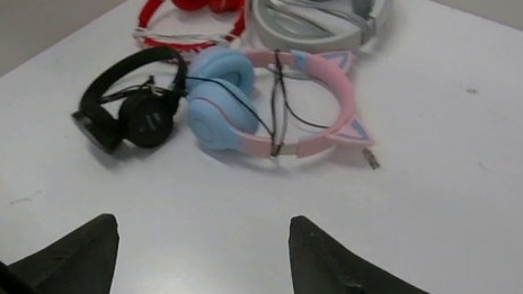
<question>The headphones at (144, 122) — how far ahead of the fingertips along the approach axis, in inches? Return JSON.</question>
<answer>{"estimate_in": 12.1}</answer>
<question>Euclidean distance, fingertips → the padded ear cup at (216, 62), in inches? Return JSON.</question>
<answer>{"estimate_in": 16.1}</answer>
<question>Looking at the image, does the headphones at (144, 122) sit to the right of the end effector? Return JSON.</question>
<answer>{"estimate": false}</answer>
